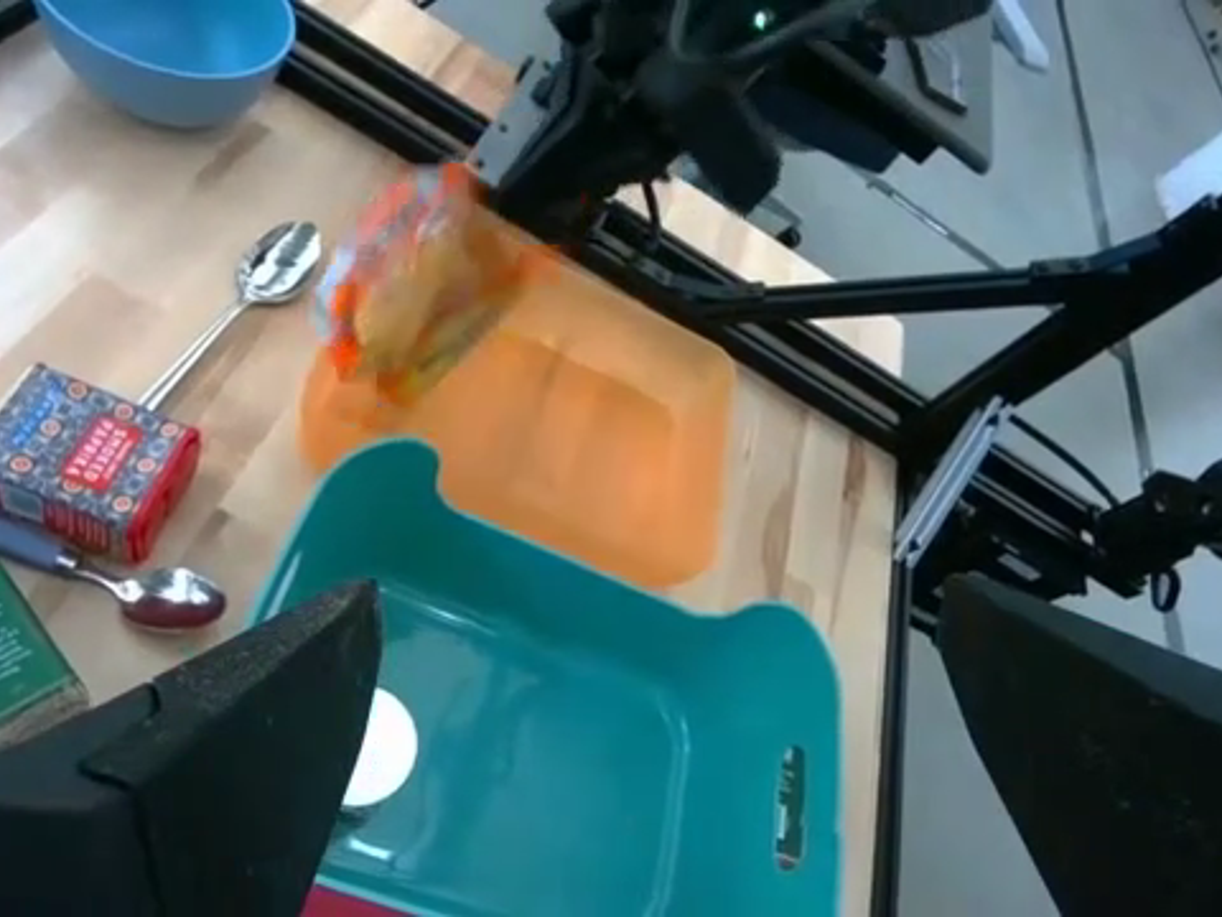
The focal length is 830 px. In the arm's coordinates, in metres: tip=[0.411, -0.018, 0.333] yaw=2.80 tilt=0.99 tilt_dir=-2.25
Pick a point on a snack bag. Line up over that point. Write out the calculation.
Snack bag: at (436, 266)
Spot straight below the gripper: (274, 872)
Error right in the picture ≈ 0.004 m
Error up in the picture ≈ 0.239 m
Picture right, in the arm's axes = (cos(yaw), sin(yaw)) = (cos(2.80), sin(2.80)) = (-0.942, 0.335)
Picture up, in the arm's axes = (-sin(yaw), cos(yaw)) = (-0.335, -0.942)
Move = error right * picture right + error up * picture up = 0.004 * (-0.942, 0.335) + 0.239 * (-0.335, -0.942) = (-0.084, -0.224) m
New position = tip + move = (0.411, -0.018) + (-0.084, -0.224) = (0.327, -0.242) m
Distance to move = sqrt((-0.084)^2 + (-0.224)^2) = 0.239 m
Lined up already (within 0.02 m)? 0.239 >= 0.02, so no
